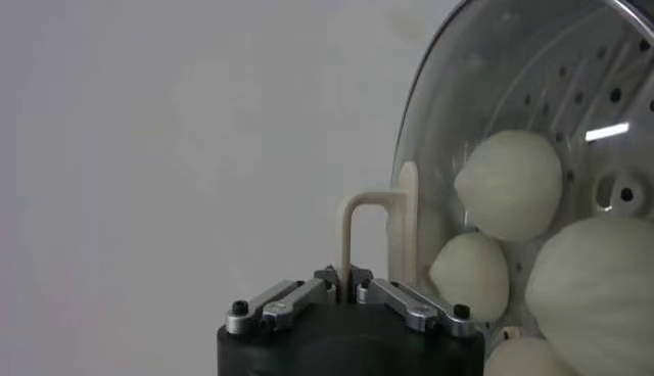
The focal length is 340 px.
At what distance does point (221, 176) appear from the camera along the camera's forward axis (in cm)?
50.7

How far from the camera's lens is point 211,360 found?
18.94 inches

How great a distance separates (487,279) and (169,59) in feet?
1.717

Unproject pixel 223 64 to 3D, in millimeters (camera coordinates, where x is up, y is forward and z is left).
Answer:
(193, 521, 164)

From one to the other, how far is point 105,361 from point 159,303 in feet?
0.349

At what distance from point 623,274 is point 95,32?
0.667m

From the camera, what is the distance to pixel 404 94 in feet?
1.754

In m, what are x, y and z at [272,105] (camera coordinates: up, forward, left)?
(0.129, 0.521, 0.087)

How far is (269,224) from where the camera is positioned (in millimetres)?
503

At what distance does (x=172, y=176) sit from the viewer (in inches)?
19.83

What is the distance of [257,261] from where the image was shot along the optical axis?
1.630 feet

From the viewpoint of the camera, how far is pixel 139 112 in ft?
1.664

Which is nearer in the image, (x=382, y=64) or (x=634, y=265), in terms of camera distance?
(x=634, y=265)

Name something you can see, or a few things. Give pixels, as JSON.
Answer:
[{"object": "baozi", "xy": [509, 184]}]

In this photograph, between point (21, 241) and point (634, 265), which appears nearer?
point (634, 265)

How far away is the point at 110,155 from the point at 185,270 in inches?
8.13

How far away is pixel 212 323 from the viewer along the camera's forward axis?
1.590 ft
